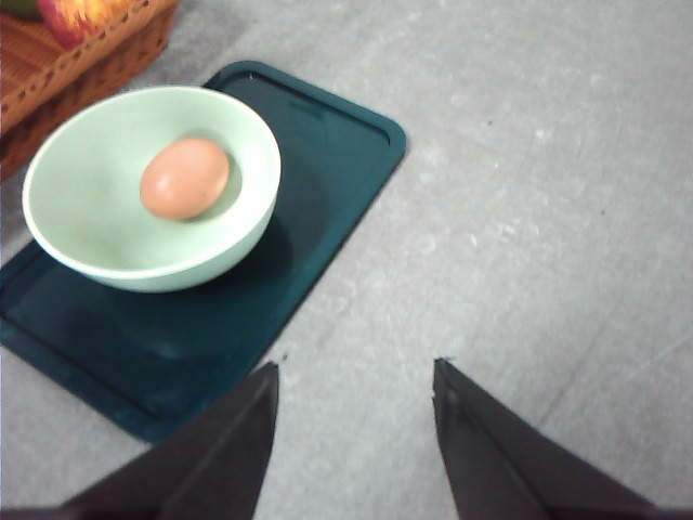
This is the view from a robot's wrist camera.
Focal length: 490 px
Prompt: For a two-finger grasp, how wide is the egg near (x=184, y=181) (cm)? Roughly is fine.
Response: My estimate is 5 cm.

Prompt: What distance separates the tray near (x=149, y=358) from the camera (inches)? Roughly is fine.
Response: Maybe 11 in.

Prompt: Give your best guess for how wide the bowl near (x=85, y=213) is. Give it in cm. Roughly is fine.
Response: Around 13 cm across.

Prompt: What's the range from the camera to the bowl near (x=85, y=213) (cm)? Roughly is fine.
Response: About 29 cm.

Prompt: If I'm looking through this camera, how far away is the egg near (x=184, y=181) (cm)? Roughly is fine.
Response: Around 29 cm.

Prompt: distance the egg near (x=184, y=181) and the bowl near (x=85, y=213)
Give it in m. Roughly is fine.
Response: About 0.06 m apart.

